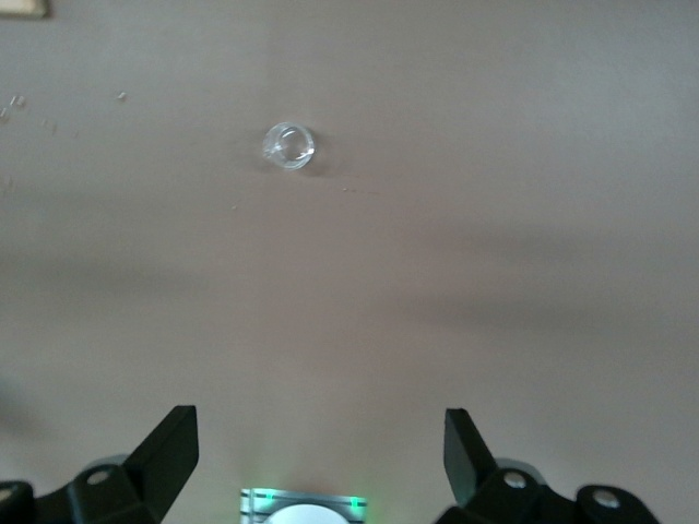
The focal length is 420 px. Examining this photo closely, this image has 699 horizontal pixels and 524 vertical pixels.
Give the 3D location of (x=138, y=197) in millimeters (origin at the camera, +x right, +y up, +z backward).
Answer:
(-260, 81, -510)

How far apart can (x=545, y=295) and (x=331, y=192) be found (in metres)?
0.30

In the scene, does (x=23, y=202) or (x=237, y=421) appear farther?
(x=237, y=421)

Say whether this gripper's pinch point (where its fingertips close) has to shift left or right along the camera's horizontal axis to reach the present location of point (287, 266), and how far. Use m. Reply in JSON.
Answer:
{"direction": "left", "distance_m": 0.071}

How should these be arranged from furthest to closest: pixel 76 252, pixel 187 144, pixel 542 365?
pixel 542 365, pixel 76 252, pixel 187 144

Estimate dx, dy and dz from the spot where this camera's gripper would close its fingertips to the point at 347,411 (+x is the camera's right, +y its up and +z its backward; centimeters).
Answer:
(0.4, -15.2, -44.2)

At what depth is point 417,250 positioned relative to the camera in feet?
1.73

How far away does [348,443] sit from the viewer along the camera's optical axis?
625 millimetres

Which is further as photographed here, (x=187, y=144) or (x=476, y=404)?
(x=476, y=404)

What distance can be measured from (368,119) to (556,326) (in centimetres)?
36.3

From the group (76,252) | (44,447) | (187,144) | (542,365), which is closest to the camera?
(187,144)

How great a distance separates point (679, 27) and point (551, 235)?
24.9 cm

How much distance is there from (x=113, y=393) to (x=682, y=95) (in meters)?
0.81

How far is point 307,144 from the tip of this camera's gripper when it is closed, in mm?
383

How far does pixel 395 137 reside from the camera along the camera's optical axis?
1.592 feet

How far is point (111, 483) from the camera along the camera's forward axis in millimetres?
101

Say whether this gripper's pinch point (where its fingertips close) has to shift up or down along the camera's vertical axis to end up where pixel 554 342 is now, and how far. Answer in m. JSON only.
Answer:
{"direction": "down", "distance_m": 0.046}

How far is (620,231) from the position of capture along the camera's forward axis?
51.7 centimetres

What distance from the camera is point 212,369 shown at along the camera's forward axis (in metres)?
0.59

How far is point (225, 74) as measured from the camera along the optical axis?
466 millimetres

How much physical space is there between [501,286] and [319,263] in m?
0.23

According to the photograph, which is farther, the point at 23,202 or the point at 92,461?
the point at 92,461

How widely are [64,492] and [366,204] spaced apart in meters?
0.44

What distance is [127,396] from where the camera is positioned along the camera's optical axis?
602 millimetres

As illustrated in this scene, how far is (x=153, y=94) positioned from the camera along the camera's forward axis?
0.47 meters

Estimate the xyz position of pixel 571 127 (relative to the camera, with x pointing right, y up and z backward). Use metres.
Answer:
(0.251, 0.156, -0.479)

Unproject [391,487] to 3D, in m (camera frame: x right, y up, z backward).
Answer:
(0.060, -0.346, -0.650)
